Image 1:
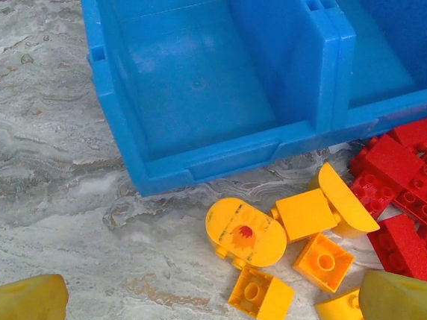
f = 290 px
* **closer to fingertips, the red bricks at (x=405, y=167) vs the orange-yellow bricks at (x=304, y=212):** orange-yellow bricks
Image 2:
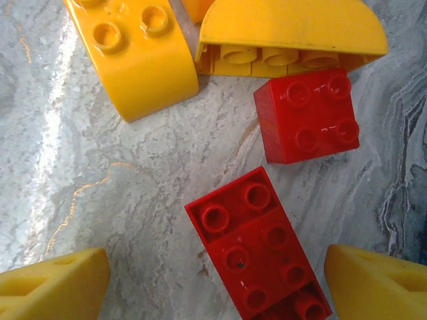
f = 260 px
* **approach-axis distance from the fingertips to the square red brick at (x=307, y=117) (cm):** 2.4
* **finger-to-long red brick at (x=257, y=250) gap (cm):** 1.5
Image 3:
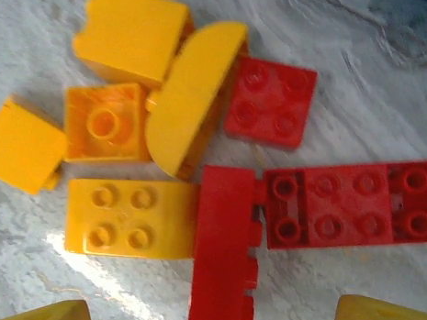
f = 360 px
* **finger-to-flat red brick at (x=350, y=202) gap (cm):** 7.3
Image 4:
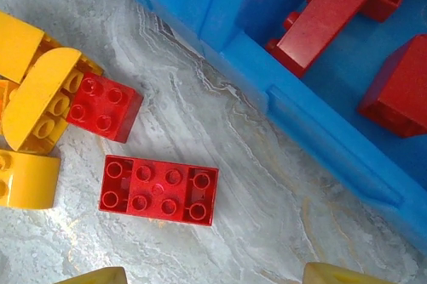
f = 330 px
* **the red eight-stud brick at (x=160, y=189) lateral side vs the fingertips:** left
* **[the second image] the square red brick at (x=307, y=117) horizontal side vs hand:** right
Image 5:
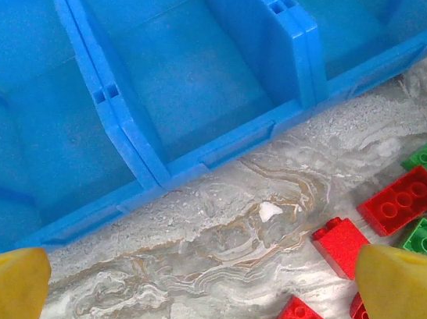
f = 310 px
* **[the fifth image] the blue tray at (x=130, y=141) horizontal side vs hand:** left
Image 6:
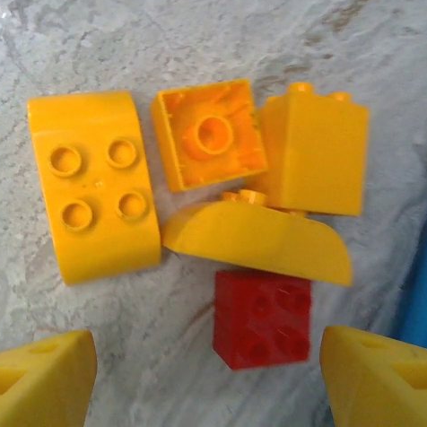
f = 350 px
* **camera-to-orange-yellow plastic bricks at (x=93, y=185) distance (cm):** 10.5
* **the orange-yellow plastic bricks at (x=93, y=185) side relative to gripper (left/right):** left
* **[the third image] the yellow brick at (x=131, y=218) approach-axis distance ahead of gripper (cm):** 5.7
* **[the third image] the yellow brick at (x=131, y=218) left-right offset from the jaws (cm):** 3.3 left
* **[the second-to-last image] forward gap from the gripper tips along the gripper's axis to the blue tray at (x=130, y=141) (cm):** 13.4
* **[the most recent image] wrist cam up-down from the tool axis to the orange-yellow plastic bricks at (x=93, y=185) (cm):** 3.4 up
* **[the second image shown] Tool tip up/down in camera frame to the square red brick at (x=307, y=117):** up
